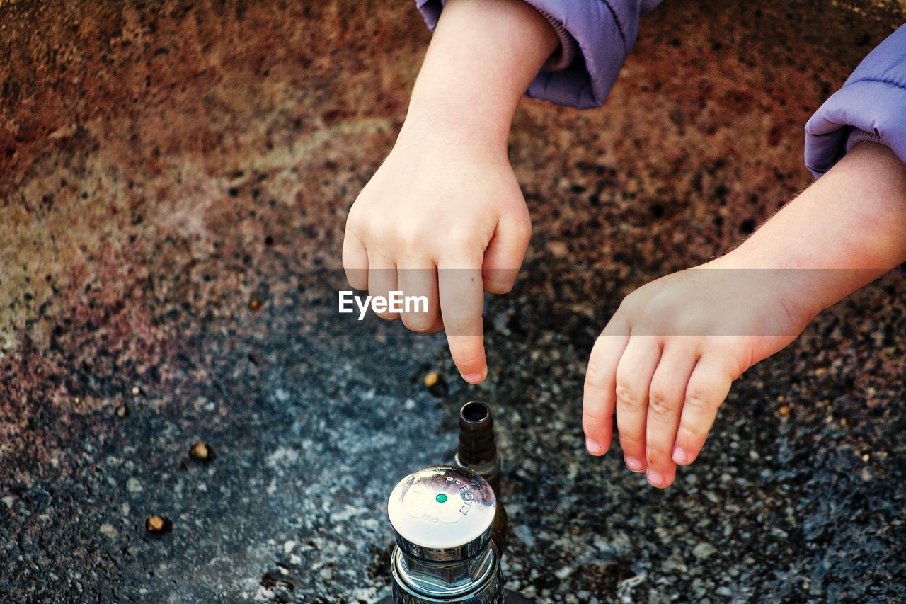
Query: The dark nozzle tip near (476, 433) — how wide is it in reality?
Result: Close to 1.6cm.
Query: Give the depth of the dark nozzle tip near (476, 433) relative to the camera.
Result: Estimated at 58.6cm.
